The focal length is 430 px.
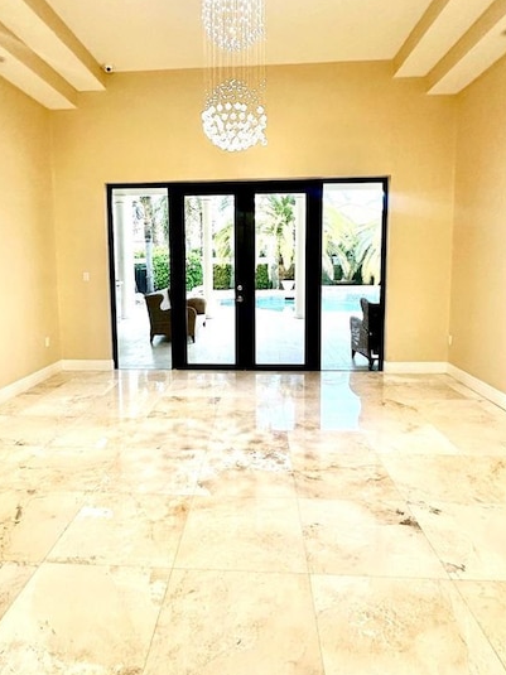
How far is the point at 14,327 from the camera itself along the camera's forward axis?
448 centimetres

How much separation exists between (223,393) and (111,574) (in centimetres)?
272

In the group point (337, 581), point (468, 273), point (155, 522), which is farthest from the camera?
point (468, 273)

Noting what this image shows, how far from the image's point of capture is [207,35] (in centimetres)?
399

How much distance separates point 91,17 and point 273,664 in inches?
187

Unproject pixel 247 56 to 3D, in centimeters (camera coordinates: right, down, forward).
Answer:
(-7, -308, 447)

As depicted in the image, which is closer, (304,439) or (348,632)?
(348,632)

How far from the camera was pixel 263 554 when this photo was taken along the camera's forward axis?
2.14 m

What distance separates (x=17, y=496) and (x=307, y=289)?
12.5ft

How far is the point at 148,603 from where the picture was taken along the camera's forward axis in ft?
6.01

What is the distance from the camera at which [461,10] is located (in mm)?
3384

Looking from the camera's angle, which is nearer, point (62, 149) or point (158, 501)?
point (158, 501)

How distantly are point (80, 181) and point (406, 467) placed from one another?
4.72 meters

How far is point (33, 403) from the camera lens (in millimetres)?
4275

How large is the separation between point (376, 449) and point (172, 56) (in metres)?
4.45

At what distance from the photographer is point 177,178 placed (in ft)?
16.5

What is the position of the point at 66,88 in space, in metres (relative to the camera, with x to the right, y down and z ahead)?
(-2.13, -2.84, 4.56)

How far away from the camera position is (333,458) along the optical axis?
123 inches

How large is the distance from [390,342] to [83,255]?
398cm

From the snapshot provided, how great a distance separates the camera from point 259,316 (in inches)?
216

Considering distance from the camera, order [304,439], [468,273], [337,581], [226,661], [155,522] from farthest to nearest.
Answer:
[468,273] → [304,439] → [155,522] → [337,581] → [226,661]

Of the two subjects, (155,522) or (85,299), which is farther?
(85,299)

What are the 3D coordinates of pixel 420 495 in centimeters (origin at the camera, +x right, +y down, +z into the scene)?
(97, 91, 270)
